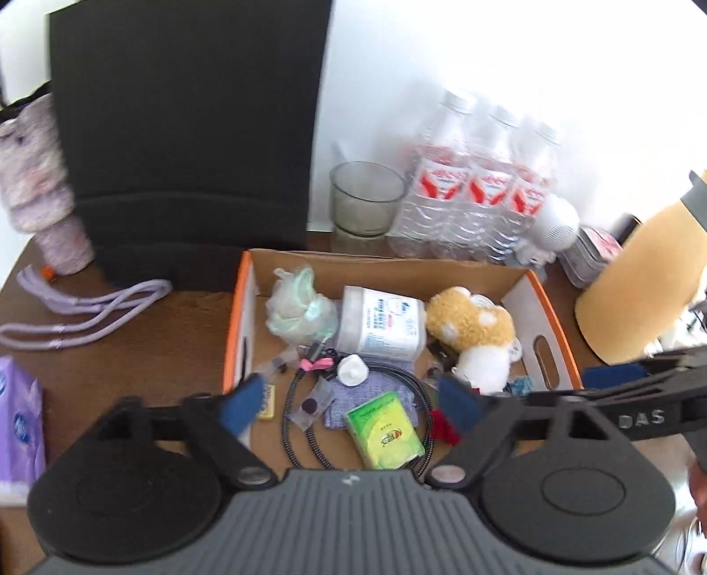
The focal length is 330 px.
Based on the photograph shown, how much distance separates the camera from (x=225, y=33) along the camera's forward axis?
0.167m

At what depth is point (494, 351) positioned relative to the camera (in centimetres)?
30.3

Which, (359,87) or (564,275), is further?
(564,275)

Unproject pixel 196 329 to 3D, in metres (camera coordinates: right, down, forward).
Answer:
(-0.167, 0.043, 0.323)

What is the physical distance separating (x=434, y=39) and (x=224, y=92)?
216 mm

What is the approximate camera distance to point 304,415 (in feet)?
0.915

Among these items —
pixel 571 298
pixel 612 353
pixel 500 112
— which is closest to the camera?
pixel 500 112

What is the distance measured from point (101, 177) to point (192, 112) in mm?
121

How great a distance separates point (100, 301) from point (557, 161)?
2.019 ft

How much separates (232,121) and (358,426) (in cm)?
26.1

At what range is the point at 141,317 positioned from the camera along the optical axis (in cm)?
31.6

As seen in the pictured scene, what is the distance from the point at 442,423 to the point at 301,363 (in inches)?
5.50

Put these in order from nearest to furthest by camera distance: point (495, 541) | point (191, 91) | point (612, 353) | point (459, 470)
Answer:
1. point (495, 541)
2. point (459, 470)
3. point (191, 91)
4. point (612, 353)

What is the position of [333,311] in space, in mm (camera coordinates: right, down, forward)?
(-19, 23, 318)

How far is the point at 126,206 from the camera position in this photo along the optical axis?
26.3 centimetres

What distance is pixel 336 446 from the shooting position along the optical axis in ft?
0.882

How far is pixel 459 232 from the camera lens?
404 mm

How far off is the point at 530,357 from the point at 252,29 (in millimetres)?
417

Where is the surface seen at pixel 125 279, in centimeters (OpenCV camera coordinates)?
(-27.2, -1.1, 32.8)

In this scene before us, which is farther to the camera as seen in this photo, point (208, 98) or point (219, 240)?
point (219, 240)

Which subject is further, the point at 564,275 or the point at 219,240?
the point at 564,275

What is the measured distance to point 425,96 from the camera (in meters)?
0.315

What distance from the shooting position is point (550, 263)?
50.1cm
